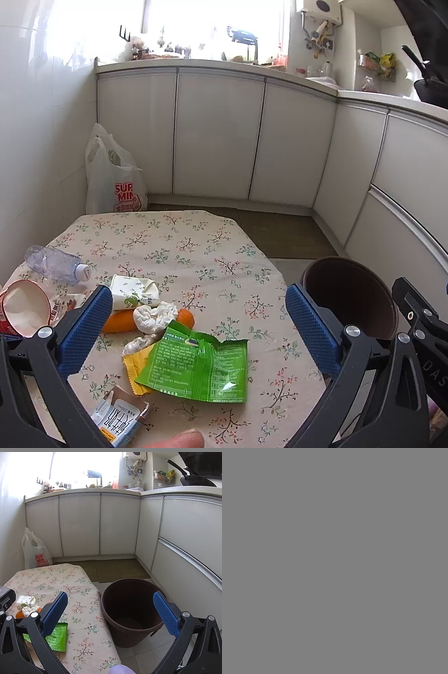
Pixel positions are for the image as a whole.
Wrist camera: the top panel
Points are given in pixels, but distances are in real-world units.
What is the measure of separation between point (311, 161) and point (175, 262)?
93.6 centimetres

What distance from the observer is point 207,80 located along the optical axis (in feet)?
2.61

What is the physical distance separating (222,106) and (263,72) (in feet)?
0.84

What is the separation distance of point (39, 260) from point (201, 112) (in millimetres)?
866

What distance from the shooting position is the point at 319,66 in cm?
113.4

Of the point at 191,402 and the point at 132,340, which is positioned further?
the point at 132,340

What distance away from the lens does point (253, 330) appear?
316mm

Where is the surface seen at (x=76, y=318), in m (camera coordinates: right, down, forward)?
(-0.061, 0.040, 0.067)

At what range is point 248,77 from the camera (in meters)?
0.80

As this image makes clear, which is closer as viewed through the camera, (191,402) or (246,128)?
(191,402)

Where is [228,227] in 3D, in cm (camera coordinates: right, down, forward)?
(1.3, 0.9, 57.2)

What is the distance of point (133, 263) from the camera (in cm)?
40.5

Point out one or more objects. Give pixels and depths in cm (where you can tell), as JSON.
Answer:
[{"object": "yellow packet", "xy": [134, 365], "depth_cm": 19.9}, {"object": "desk", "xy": [168, 248], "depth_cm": 46.1}, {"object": "clear bottle", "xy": [55, 264]}, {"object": "bright green wrapper", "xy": [199, 365], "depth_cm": 22.5}, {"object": "orange carrot", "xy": [186, 316], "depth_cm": 28.7}]

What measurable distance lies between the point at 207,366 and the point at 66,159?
0.85 meters

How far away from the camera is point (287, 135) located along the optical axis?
96.1cm

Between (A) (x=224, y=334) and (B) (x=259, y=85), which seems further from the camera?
(B) (x=259, y=85)

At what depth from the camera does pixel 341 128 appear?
2.847 ft

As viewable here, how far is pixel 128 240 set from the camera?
1.521 feet
